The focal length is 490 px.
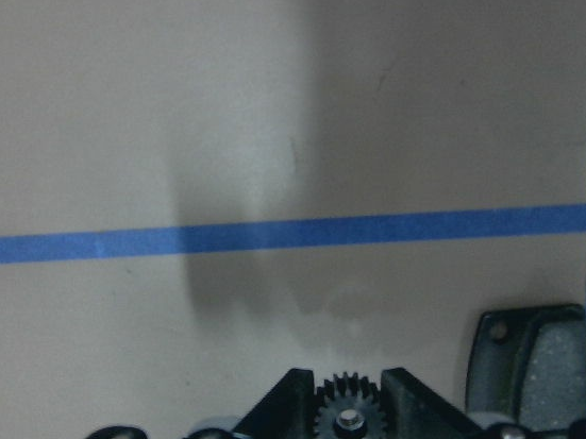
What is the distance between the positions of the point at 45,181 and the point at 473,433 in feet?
0.483

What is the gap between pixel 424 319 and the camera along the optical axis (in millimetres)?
174

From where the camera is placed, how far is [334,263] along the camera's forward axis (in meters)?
0.169

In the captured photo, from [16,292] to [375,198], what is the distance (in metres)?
0.130

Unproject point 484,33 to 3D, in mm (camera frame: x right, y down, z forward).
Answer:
(58, -56, 147)

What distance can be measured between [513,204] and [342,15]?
0.082 meters

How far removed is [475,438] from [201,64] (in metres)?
0.125

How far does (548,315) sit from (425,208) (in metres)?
0.055

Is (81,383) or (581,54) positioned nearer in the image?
(581,54)

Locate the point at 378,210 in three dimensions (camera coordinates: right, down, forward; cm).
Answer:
(2.8, -0.3, 16.3)

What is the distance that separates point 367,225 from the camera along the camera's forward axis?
0.541 ft

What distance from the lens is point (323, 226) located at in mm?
166

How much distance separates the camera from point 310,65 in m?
0.152

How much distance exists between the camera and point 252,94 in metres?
0.155

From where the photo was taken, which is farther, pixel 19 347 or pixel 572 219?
pixel 19 347

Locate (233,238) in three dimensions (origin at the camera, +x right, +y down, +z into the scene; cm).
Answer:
(-2.0, 0.6, 16.8)

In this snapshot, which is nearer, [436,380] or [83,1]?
[83,1]

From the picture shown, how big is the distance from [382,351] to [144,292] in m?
0.087

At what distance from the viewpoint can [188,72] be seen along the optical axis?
15.4cm

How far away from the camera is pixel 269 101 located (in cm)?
15.5

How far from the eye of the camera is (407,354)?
17.8cm
